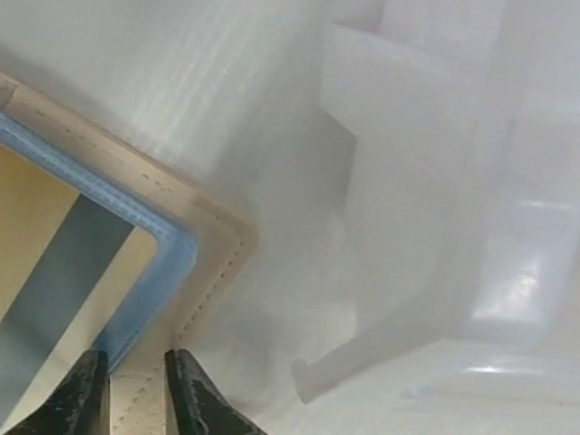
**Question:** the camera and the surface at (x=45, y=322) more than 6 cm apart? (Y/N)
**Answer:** Y

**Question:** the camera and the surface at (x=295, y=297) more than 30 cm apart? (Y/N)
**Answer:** N

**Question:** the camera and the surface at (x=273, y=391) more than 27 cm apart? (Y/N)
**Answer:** N

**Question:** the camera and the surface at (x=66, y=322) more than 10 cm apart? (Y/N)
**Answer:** Y

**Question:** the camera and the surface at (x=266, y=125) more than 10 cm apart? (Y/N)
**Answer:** Y

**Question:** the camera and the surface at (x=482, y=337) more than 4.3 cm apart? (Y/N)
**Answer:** Y

